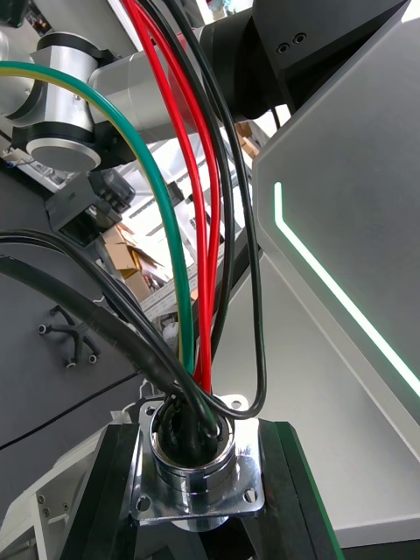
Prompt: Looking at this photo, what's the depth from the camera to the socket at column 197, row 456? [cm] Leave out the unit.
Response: 8.9

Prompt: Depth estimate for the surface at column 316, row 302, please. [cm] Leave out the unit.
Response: 16.2

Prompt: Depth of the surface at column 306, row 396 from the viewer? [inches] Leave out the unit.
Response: 6.6

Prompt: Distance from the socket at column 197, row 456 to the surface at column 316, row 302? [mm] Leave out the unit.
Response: 98

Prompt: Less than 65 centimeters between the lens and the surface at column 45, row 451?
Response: no

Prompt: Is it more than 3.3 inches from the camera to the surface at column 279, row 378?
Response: yes

